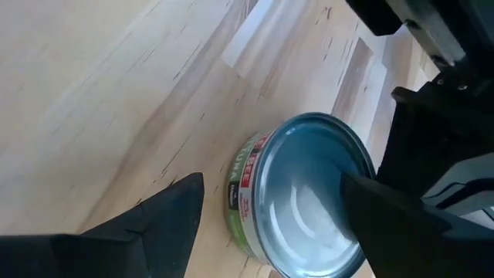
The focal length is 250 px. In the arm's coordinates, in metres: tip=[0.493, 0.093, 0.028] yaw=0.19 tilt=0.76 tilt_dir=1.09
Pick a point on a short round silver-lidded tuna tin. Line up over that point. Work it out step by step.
Short round silver-lidded tuna tin: pixel (306, 196)
Going straight down, the gripper lands at: (273, 181)
Error right in the picture ≈ 0.019 m
Error up in the picture ≈ -0.007 m
Picture right, in the arm's axes = (cos(yaw), sin(yaw)) = (cos(0.19), sin(0.19)) = (0.982, 0.189)
Picture up, in the arm's axes = (-sin(yaw), cos(yaw)) = (-0.189, 0.982)
Move = error right * picture right + error up * picture up = 0.019 * (0.982, 0.189) + (-0.007) * (-0.189, 0.982) = (0.020, -0.003) m
New position = tip + move = (0.493, 0.093) + (0.020, -0.003) = (0.513, 0.090) m
Distance to move = sqrt(0.020^2 + (-0.003)^2) = 0.02022 m
Lined up already (within 0.02 m)? 0.02022 >= 0.02, so no
